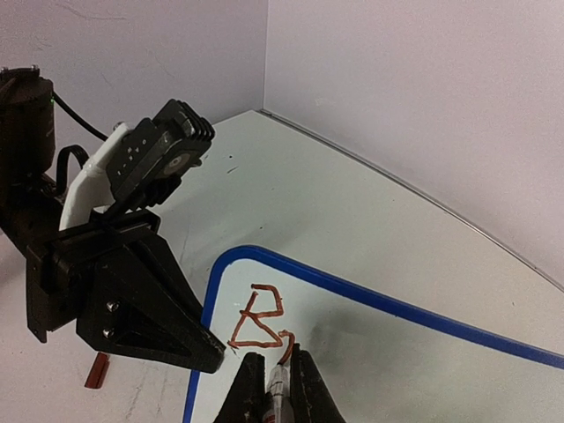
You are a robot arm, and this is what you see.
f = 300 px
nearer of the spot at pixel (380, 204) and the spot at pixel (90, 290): The spot at pixel (90, 290)
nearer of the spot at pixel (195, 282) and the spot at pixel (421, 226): The spot at pixel (195, 282)
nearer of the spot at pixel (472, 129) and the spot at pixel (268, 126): The spot at pixel (472, 129)
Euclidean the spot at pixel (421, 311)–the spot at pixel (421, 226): 36.2 centimeters
